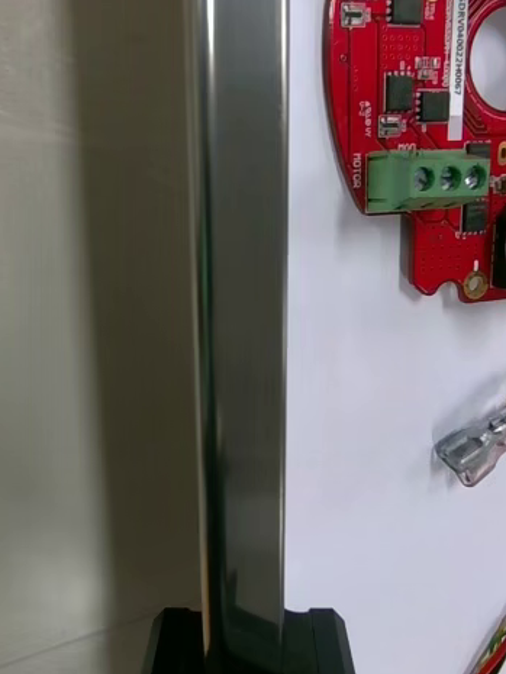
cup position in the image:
Can't see any cup
depth to the circuit board at (416, 103):
12 cm
distance to pixel (322, 245) minus distance to pixel (141, 222):
3 cm
